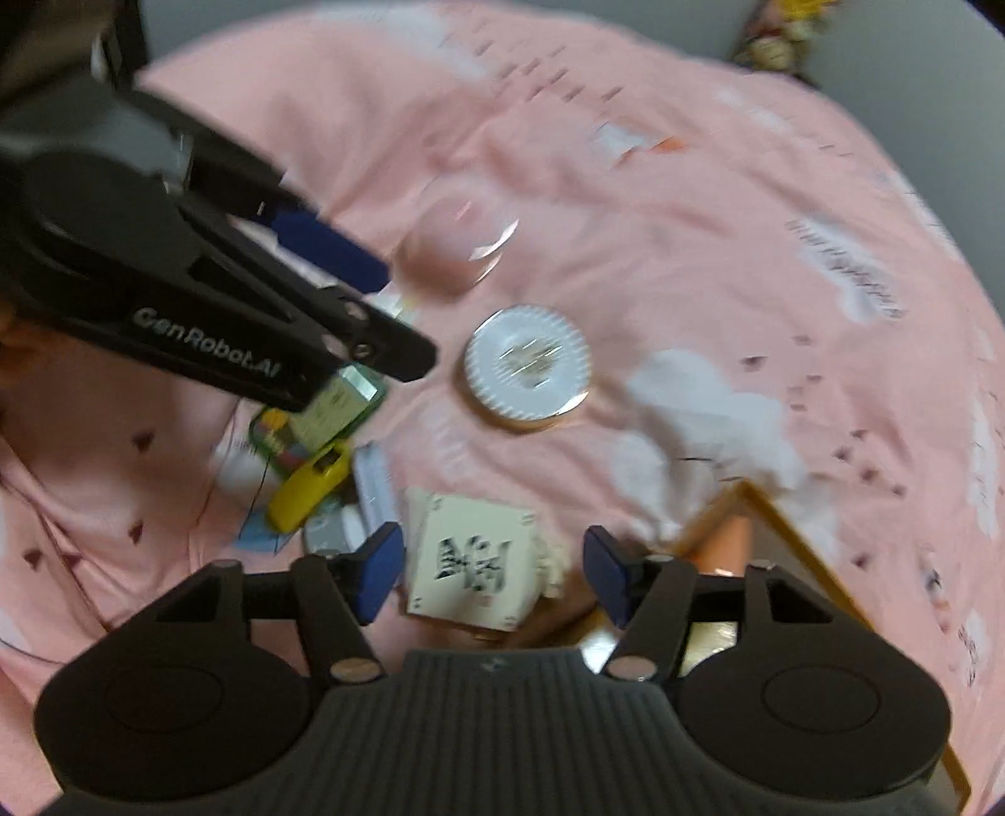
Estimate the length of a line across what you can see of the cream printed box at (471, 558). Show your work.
Real size ≈ 6.5 cm
Endpoints: (463, 624), (479, 500)
Apparent size = √((479 - 463)² + (624 - 500)²) = 125 px
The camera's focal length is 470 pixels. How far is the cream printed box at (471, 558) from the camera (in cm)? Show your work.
Distance = focal length × real size / apparent size = 470 × 6.5 / 125 = 24.4 cm
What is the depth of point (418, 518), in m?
0.25
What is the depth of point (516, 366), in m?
0.27
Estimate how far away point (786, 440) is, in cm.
26.4
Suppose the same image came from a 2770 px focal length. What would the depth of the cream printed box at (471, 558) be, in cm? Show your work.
Distance = focal length × real size / apparent size = 2770 × 6.5 / 125 = 144.0 cm
